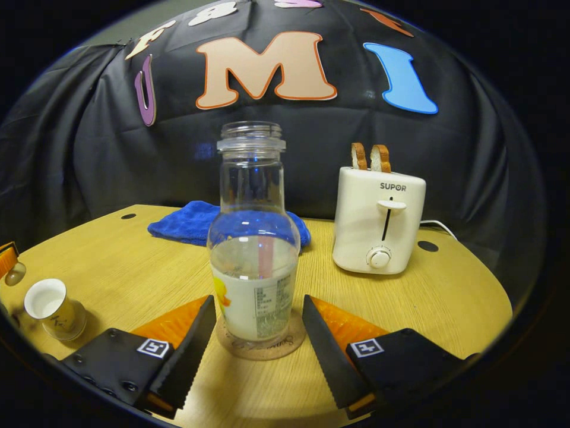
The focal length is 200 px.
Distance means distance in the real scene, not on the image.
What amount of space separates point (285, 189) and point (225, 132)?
0.392 meters

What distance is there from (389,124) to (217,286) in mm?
502

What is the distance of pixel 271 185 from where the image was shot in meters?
0.098

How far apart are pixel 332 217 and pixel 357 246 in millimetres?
258

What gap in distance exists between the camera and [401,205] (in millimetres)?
201

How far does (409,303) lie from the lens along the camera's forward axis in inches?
7.17

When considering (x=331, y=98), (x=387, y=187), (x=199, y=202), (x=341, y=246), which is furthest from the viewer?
(x=199, y=202)

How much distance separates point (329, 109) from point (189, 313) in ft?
1.598

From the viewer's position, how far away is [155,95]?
1.293 ft

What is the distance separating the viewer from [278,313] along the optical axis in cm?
11.4

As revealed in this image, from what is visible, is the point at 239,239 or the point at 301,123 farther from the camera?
the point at 301,123

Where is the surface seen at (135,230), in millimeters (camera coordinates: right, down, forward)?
(-382, 47, 373)

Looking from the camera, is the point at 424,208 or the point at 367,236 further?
the point at 424,208

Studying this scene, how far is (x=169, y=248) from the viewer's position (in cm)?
30.5

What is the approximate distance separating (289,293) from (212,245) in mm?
62

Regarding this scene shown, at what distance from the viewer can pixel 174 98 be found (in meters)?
0.406

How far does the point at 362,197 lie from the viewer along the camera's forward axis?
0.736 ft

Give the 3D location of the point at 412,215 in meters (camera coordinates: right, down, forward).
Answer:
(0.170, 0.001, 0.208)

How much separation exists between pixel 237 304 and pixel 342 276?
0.196 m

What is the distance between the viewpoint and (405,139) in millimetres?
370

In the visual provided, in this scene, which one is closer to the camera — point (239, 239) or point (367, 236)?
point (239, 239)

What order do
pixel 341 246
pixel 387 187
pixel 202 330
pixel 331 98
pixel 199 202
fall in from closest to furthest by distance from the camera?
1. pixel 202 330
2. pixel 387 187
3. pixel 341 246
4. pixel 331 98
5. pixel 199 202

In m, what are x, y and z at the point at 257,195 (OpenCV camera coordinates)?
(-0.014, -0.011, 0.097)
